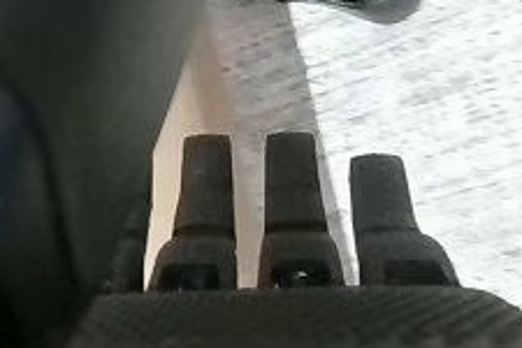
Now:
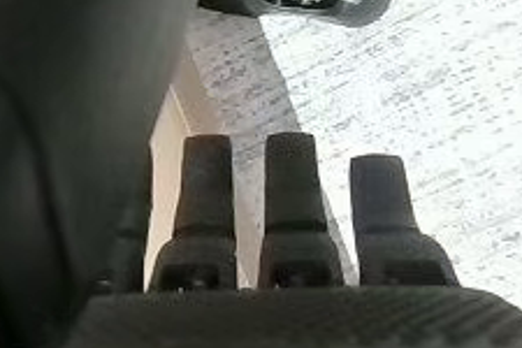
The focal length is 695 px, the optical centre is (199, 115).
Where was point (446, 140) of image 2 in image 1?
[459, 148]
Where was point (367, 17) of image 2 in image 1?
[395, 15]
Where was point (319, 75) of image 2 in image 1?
[340, 67]
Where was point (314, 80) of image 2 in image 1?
[335, 72]
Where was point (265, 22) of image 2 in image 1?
[294, 9]
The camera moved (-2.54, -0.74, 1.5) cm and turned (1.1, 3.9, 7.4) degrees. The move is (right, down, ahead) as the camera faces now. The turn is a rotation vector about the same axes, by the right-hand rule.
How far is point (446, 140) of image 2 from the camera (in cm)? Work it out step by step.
In image 1: (459, 148)
Lens distortion: small
With the camera's turn undone = (459, 148) rotated by (-1.1, -3.9, -7.4) degrees = (409, 130)
Parallax in x = 409 - 446 = -37 px
Pixels from centre = 409 - 199 = 210 px
Depth = (focal length * move right - pixels from centre * move ahead) / parallax = (695 * (-2.54) - 210 * 1.5) / (-37) = (-1765.3 - 315) / (-37) = -2080.3 / (-37) = 56.2 cm
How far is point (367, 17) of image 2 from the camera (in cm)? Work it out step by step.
In image 1: (395, 15)
Lens distortion: small
With the camera's turn undone = (395, 15) rotated by (-1.1, -3.9, -7.4) degrees = (331, 9)
Parallax in x = 331 - 367 = -36 px
Pixels from centre = 331 - 199 = 132 px
Depth = (focal length * move right - pixels from centre * move ahead) / parallax = (695 * (-2.54) - 132 * 1.5) / (-36) = (-1765.3 - 198) / (-36) = -1963.3 / (-36) = 54.5 cm
